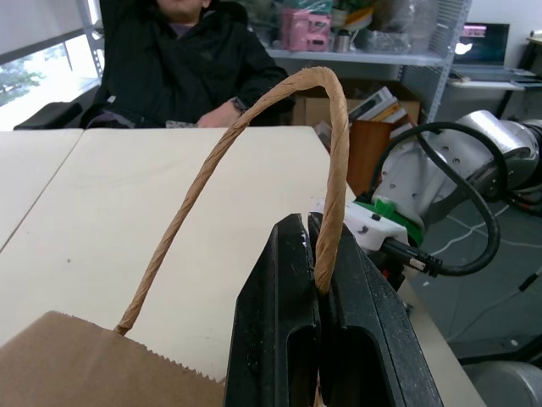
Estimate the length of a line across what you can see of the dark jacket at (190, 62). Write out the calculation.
Physical span ≈ 47.1 cm
Edge pixels: (105, 62), (273, 62)
Apparent span = 273 - 105 = 168 px
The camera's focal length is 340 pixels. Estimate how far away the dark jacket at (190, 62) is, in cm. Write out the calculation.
Distance from the camera = focal length · physical span / apparent span = 340 · 47.1 / 168 = 95.3 cm
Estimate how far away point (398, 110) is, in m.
1.318
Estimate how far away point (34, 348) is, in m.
0.104
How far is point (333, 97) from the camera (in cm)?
6.6
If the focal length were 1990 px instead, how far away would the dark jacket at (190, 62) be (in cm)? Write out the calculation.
Distance from the camera = focal length · physical span / apparent span = 1990 · 47.1 / 168 = 557.9 cm
